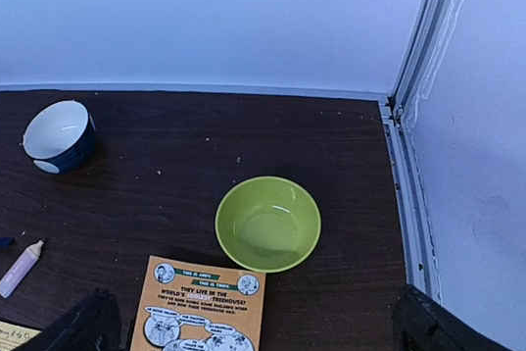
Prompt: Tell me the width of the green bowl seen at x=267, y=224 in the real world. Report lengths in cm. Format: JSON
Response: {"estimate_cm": 11.4}

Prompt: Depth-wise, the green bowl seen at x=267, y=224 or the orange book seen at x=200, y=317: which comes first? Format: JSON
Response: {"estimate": "orange book"}

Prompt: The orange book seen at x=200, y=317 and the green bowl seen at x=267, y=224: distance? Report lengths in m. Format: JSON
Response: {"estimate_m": 0.135}

